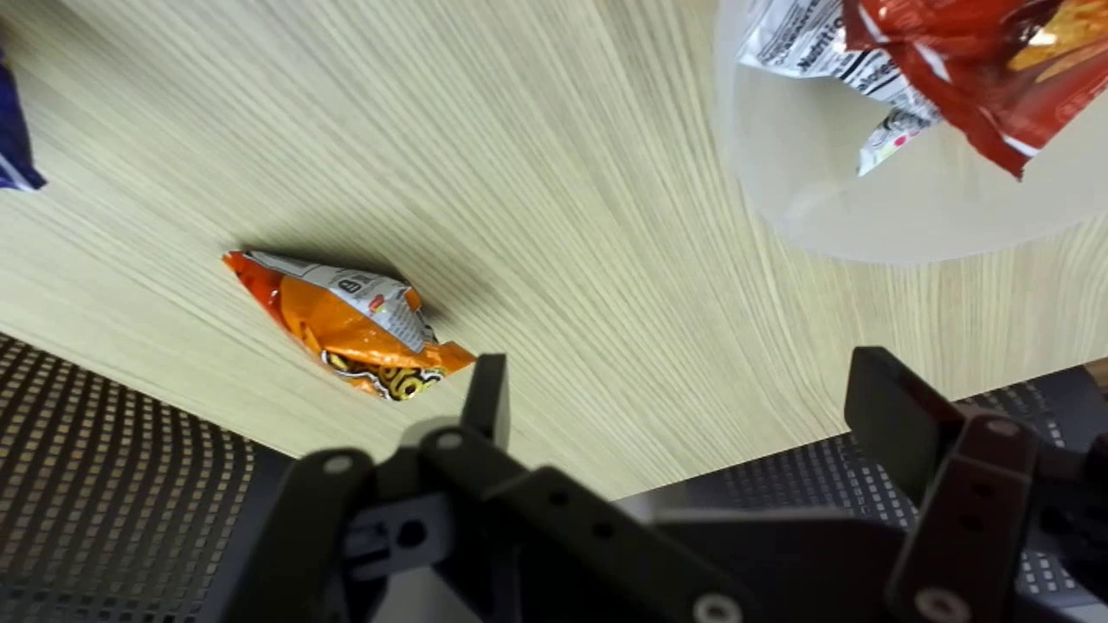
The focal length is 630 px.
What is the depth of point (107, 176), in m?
0.288
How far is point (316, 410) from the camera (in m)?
0.466
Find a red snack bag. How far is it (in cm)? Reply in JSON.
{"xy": [977, 69], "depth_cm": 17.4}
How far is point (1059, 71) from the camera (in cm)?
18.0
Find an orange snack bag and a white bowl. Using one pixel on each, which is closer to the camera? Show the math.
Orange snack bag: pixel (354, 320), depth ≈ 31.3 cm
White bowl: pixel (900, 220), depth ≈ 26.3 cm
Depths: 26.3 < 31.3
Closer to the camera: white bowl
